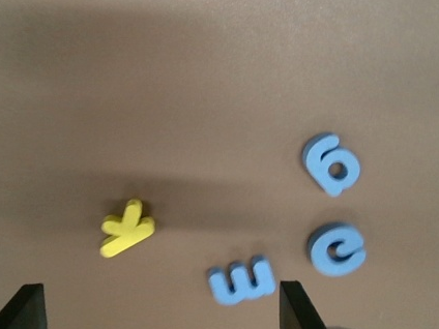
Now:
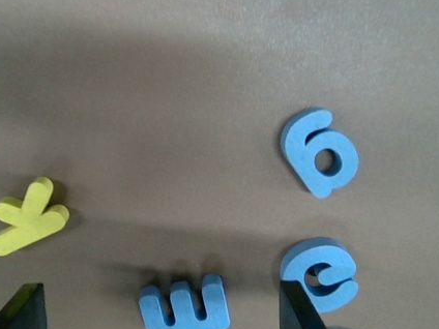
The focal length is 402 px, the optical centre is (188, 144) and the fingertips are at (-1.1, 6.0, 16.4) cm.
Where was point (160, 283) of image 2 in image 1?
[222, 265]
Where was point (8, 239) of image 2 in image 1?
[114, 245]
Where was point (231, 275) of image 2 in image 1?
[273, 254]
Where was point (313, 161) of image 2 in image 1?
[327, 172]
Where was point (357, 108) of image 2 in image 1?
[358, 128]
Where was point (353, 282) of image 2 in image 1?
[362, 252]
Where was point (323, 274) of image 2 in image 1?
[339, 248]
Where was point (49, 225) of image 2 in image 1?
[142, 232]
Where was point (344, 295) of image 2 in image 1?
[355, 262]
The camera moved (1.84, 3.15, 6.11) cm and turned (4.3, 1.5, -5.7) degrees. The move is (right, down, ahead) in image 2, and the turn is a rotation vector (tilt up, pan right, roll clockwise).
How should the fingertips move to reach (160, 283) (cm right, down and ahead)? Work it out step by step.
Same point in image 1: (222, 265)
Lens distortion: small
With the camera's turn undone = (222, 265) rotated by (-4.3, -1.5, 5.7) degrees = (198, 301)
Shift in x = 198 − 160 = 38 px
Pixels from centre = 198 − 188 = 10 px
Depth = (focal length × move right − pixels from centre × move ahead) ÷ shift = (402 × 1.84 − 10 × 6.11) ÷ 38 = (739.68 − 61.1) ÷ 38 = 678.58 ÷ 38 = 17.9 cm
Right of the camera = (x − centre x) × depth ÷ focal length = (160 − 188) × 17.9 ÷ 402 = -1.2 cm
Down from the camera = (y − centre y) × depth ÷ focal length = (283 − 144) × 17.9 ÷ 402 = 6.2 cm
From the fingertips = (right, down, depth) − fingertips = (-1.2, 6.2, 17.9) − (-1.1, 6.0, 16.4) = (-0.1, 0.2, 1.5) cm
If I closed now, would that point be between the fingertips? maybe
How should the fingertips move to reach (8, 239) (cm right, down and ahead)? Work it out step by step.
Same point in image 1: (114, 245)
Lens distortion: small
With the camera's turn undone = (114, 245) rotated by (-4.3, -1.5, 5.7) degrees = (90, 270)
Shift in x = 90 − 8 = 82 px
Pixels from centre = 90 − 188 = -98 px
Depth = (focal length × move right − pixels from centre × move ahead) ÷ shift = (402 × 1.84 − (-98) × 6.11) ÷ 82 = (739.68 − (-598.78)) ÷ 82 = 1338.46 ÷ 82 = 16.3 cm
Right of the camera = (x − centre x) × depth ÷ focal length = (8 − 188) × 16.3 ÷ 402 = -7.3 cm
Down from the camera = (y − centre y) × depth ÷ focal length = (239 − 144) × 16.3 ÷ 402 = 3.9 cm
From the fingertips = (right, down, depth) − fingertips = (-7.3, 3.9, 16.3) − (-1.1, 6.0, 16.4) = (-6.2, -2.1, -0.1) cm
If I closed now, would that point be between the fingertips? no
